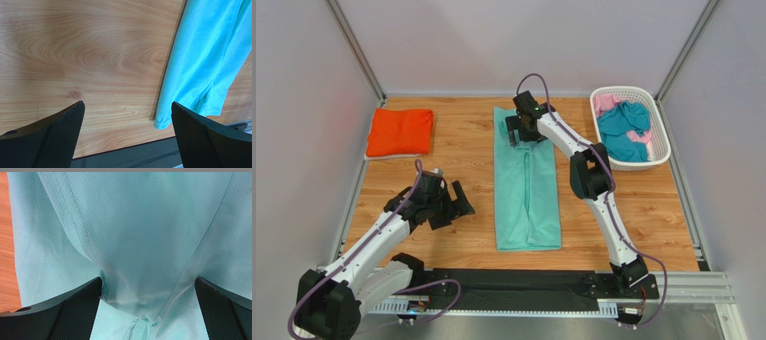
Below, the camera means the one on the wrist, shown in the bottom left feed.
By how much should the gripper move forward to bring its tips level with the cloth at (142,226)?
Around 0.8 in to go.
